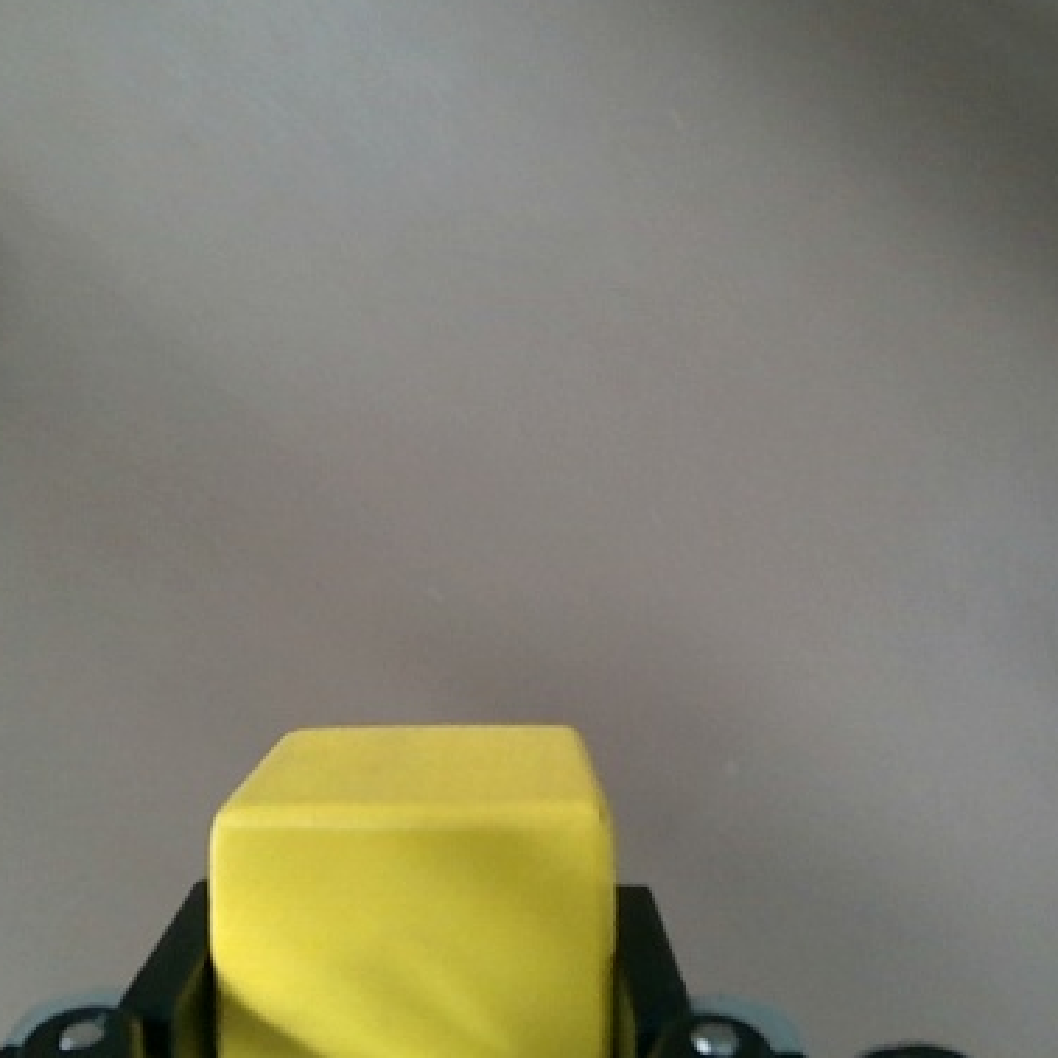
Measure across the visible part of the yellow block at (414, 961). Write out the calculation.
Real size ≈ 4.8 cm
Edges: (214, 961), (611, 961)
Size in the image = 611 - 214 = 397 px
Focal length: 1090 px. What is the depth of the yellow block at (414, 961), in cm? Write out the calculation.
Depth = focal length * real size / size in the image = 1090 * 4.8 / 397 = 13.2 cm
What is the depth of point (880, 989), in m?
0.562
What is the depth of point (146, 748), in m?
0.564
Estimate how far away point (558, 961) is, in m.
0.132
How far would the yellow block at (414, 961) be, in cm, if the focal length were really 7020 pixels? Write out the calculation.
Depth = focal length * real size / size in the image = 7020 * 4.8 / 397 = 84.9 cm
